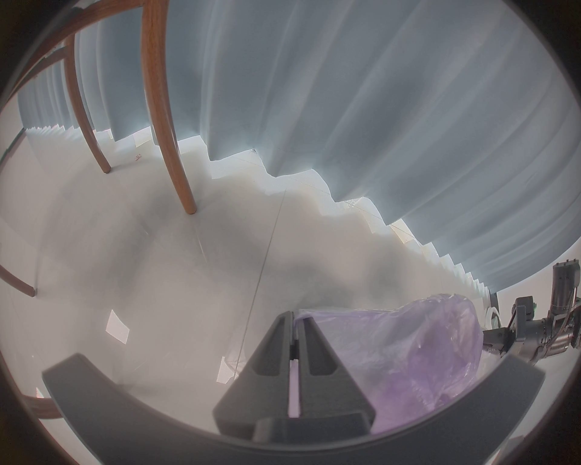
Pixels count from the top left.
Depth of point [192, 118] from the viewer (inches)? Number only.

13.2

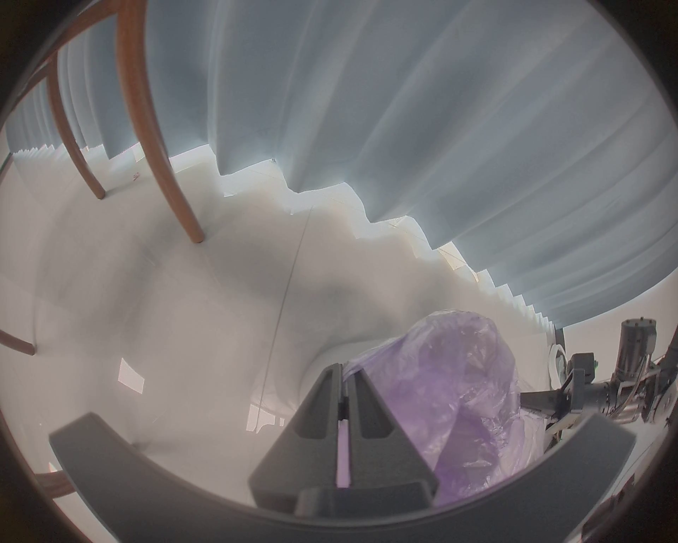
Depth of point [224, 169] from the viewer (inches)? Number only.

12.2

